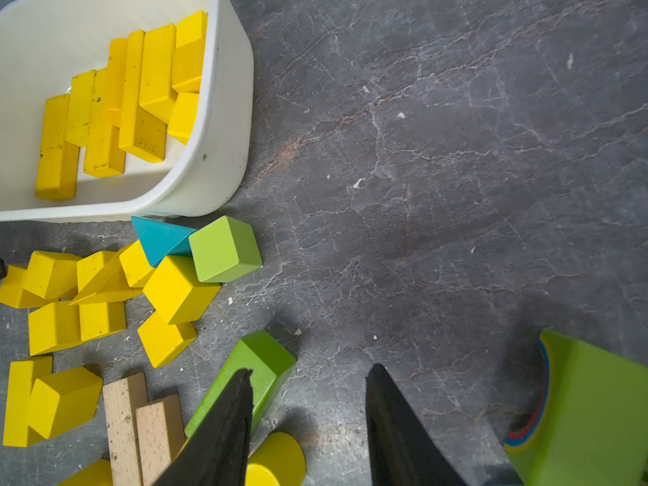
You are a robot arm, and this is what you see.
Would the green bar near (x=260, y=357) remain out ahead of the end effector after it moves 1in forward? yes
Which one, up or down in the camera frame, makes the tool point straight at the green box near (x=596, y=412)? To face the green box near (x=596, y=412) head-on, the arm should shift in its camera frame down.
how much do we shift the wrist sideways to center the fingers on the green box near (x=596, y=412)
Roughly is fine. Lining my fingers up with the green box near (x=596, y=412) takes a sideways move of 4in right.
